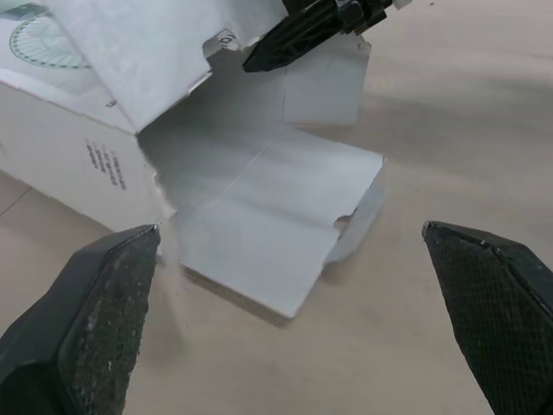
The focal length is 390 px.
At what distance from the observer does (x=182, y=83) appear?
0.195 m

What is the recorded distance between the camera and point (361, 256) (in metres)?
0.229

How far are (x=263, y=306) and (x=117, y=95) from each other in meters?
0.127

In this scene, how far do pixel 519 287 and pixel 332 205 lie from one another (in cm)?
19.2

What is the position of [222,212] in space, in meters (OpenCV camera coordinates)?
(-0.036, 0.004, 0.258)

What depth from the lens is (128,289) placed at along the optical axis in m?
0.078

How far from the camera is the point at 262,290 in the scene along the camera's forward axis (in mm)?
217

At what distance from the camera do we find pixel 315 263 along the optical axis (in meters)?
0.228

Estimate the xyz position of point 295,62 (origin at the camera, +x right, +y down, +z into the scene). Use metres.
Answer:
(0.014, -0.106, 0.288)

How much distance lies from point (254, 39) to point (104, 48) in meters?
0.085

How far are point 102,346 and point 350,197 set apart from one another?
21.3 cm

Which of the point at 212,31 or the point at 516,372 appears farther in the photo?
the point at 212,31

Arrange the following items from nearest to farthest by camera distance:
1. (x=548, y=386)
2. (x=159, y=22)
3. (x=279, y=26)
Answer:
(x=548, y=386)
(x=159, y=22)
(x=279, y=26)

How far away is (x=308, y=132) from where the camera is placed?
30.6cm

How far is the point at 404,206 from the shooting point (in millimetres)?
254

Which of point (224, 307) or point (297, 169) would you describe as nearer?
point (224, 307)

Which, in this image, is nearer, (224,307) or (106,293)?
(106,293)

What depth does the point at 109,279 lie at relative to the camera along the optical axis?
0.227ft

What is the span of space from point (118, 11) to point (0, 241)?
0.558ft

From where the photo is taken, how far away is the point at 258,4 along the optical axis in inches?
8.77

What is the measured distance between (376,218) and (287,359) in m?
0.106

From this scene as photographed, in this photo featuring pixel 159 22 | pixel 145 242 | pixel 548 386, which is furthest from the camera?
pixel 159 22

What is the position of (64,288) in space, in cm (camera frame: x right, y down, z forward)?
(-3.5, 1.3, 6.3)
